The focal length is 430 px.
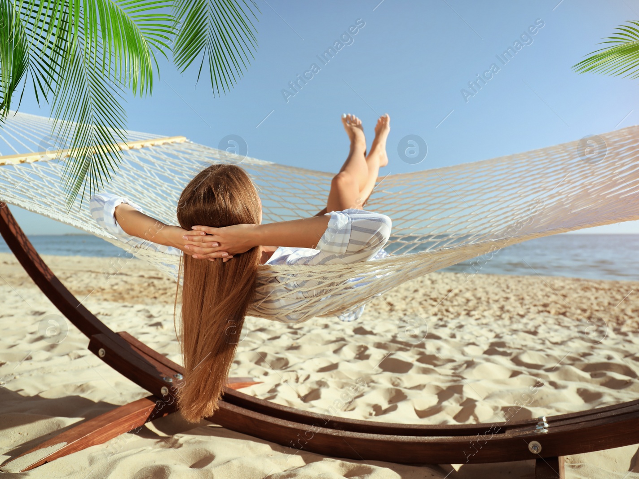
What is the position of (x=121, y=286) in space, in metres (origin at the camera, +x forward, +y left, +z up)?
(4.49, 2.07, -0.49)

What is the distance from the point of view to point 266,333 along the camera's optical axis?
7.59 feet

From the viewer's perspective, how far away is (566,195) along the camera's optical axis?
1230 mm

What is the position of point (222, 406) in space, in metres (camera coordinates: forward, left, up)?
(1.21, 0.27, -0.47)

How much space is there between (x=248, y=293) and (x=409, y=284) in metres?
4.04

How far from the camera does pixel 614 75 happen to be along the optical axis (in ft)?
5.39

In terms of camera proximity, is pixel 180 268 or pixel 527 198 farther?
pixel 527 198

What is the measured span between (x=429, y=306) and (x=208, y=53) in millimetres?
2765

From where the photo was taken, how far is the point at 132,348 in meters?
1.37

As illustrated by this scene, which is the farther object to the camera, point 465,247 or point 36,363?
point 36,363

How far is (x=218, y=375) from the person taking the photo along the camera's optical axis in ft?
3.14

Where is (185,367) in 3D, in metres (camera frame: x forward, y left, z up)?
(0.97, 0.30, -0.29)

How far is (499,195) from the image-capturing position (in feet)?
4.98

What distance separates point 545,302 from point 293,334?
284cm

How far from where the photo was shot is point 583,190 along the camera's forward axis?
1179mm

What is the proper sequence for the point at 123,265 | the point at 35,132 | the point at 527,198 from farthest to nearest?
the point at 123,265 > the point at 35,132 > the point at 527,198

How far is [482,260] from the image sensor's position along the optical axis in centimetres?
807

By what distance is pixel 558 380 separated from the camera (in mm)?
1635

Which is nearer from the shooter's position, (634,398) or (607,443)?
(607,443)

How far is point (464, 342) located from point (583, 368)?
1.95 ft

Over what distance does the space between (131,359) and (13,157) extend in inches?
31.1

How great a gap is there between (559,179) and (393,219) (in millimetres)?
612

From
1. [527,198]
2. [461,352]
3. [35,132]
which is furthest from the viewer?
[461,352]
